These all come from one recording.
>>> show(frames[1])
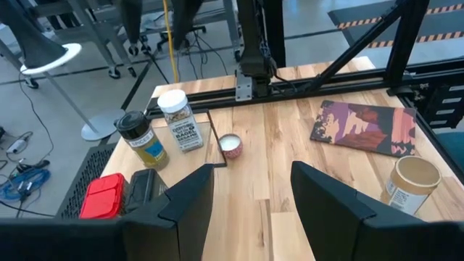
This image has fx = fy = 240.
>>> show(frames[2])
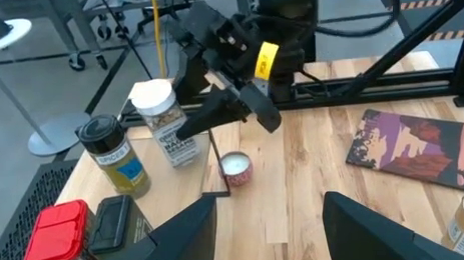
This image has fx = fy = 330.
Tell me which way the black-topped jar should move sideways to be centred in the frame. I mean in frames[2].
right

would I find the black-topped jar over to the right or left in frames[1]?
left

